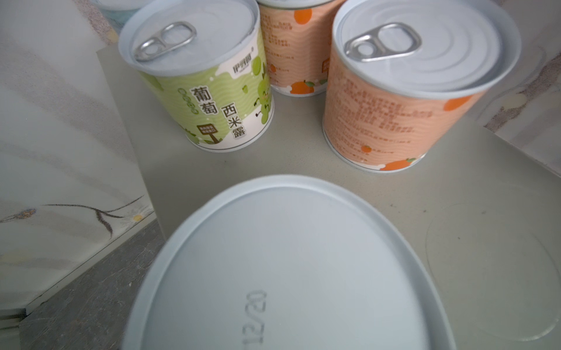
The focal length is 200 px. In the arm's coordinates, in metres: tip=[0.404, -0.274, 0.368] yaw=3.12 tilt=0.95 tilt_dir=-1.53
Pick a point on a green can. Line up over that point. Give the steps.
Green can: at (191, 44)
Spot straight below the gripper: (287, 285)
Error right in the picture ≈ -0.043 m
Error up in the picture ≈ 0.103 m
Picture right, in the arm's axes = (cos(yaw), sin(yaw)) = (cos(3.12), sin(3.12)) = (-1.000, 0.022)
Picture up, in the arm's axes = (-sin(yaw), cos(yaw)) = (-0.022, -1.000)
Move = error right × picture right + error up × picture up = -0.043 × (-1.000, 0.022) + 0.103 × (-0.022, -1.000) = (0.041, -0.104) m
Target = tip + move = (0.404, -0.274) + (0.041, -0.104) = (0.445, -0.378) m
Distance to move = √(0.041² + (-0.104)²) = 0.112 m
Lined up before moving (within 0.02 m)? 0.112 ≥ 0.02, so no
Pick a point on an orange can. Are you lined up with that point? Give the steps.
Orange can: at (419, 55)
Spot straight below the gripper: (287, 285)
Error right in the picture ≈ 0.062 m
Error up in the picture ≈ 0.081 m
Picture right, in the arm's axes = (cos(yaw), sin(yaw)) = (cos(3.12), sin(3.12)) = (-1.000, 0.022)
Picture up, in the arm's axes = (-sin(yaw), cos(yaw)) = (-0.022, -1.000)
Move = error right × picture right + error up × picture up = 0.062 × (-1.000, 0.022) + 0.081 × (-0.022, -1.000) = (-0.064, -0.080) m
Target = tip + move = (0.404, -0.274) + (-0.064, -0.080) = (0.340, -0.354) m
Distance to move = √((-0.064)² + (-0.080)²) = 0.102 m
Lined up (within 0.02 m)? 0.102 ≥ 0.02, so no
